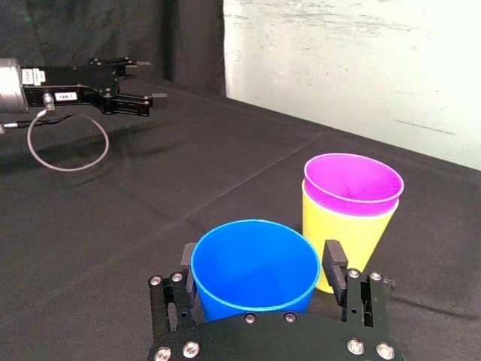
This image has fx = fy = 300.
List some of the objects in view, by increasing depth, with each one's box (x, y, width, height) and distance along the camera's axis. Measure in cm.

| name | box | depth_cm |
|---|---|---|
| yellow plastic cup | [302, 181, 96, 112] | 18.4 |
| purple plastic cup | [304, 153, 100, 64] | 22.9 |

